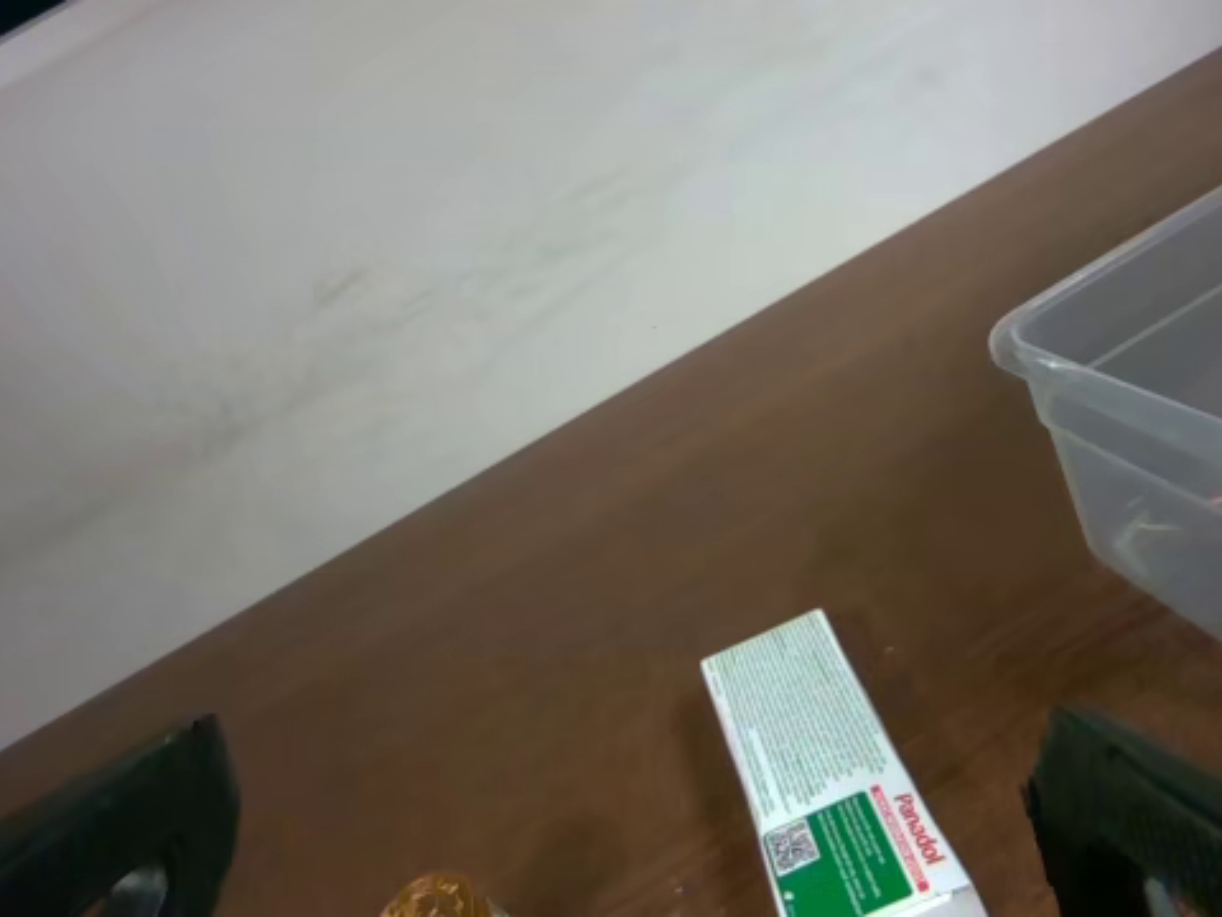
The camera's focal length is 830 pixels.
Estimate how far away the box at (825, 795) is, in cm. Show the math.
Actual size ≈ 4.8 cm
Opposite edges: (756, 831), (897, 760)
Size in the image = √((897 - 756)² + (831 - 760)²) = 158 px
Depth = focal length · actual size / size in the image = 830 · 4.8 / 158 = 25.2 cm
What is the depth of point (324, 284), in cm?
56.0
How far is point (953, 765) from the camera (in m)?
0.269
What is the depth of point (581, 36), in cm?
54.1
